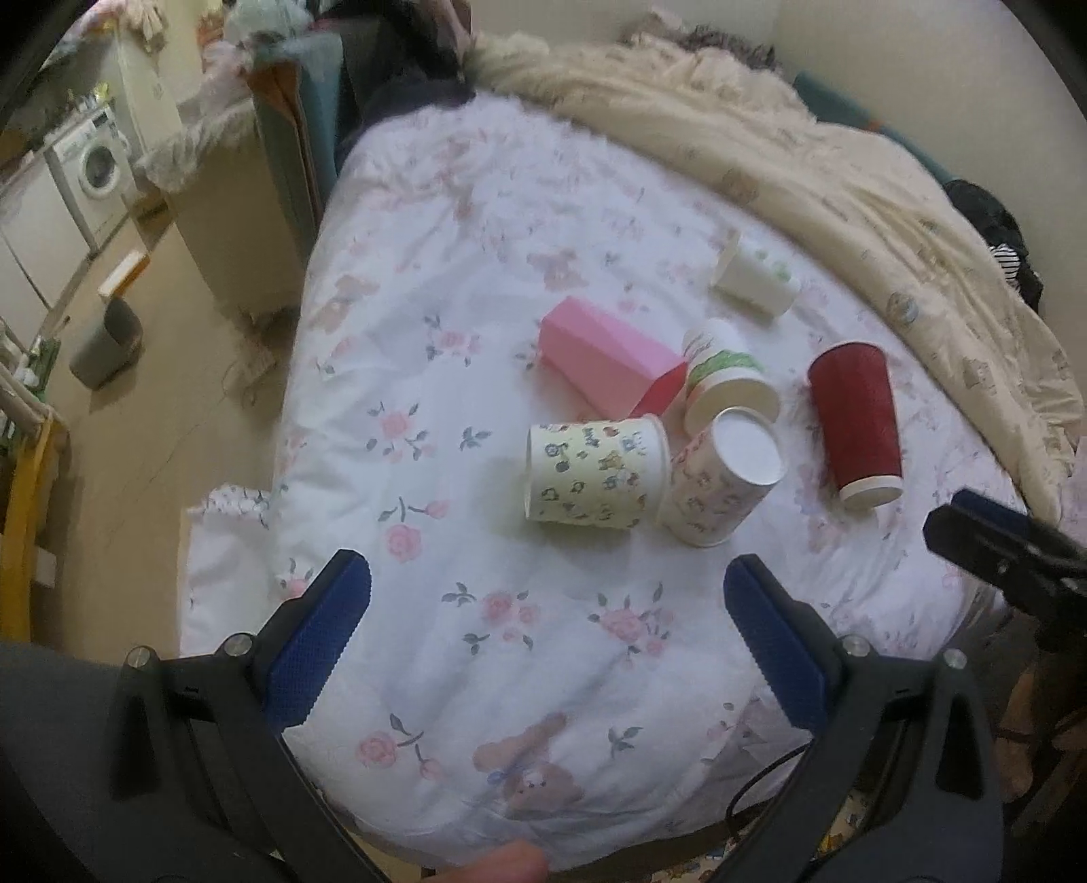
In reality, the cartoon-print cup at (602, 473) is 0.072 m wide.
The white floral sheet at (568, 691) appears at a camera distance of 0.192 m.
